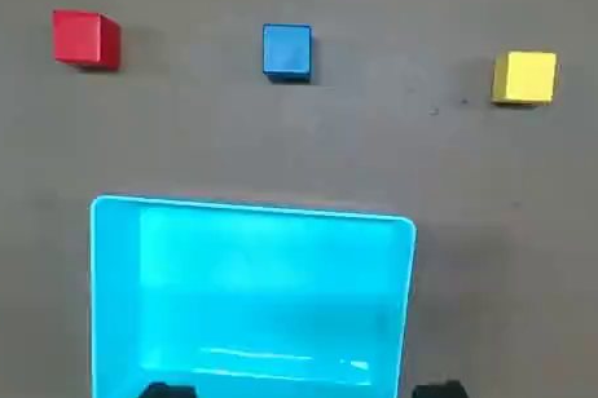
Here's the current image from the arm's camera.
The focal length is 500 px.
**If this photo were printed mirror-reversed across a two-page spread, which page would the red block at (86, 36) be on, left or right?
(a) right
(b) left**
(a)

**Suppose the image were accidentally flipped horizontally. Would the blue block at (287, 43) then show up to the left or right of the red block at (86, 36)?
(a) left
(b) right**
(a)

